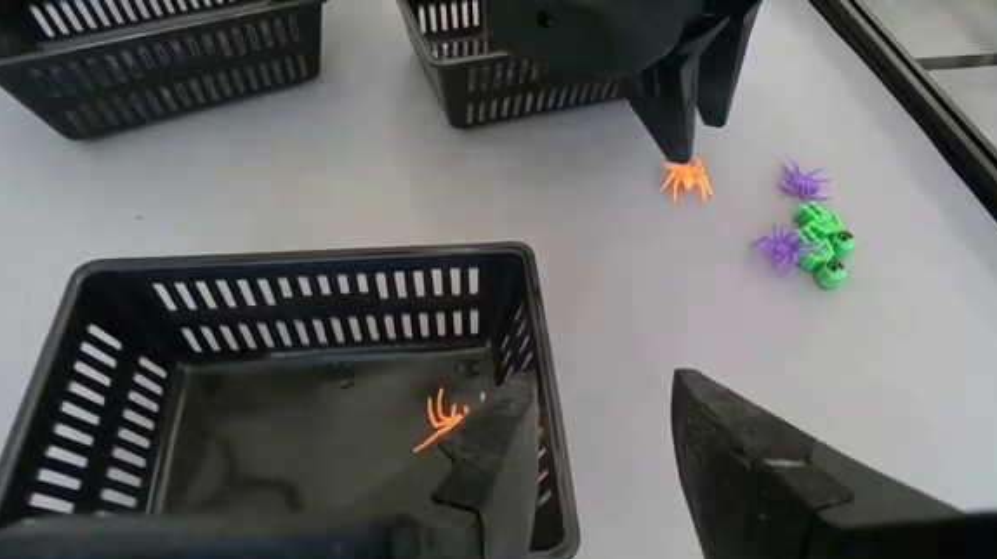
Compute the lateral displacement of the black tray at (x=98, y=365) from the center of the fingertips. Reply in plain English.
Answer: Lining my fingers up with the black tray at (x=98, y=365) takes a sideways move of 157 millimetres to the left.
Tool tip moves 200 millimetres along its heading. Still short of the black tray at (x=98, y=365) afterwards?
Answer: nope
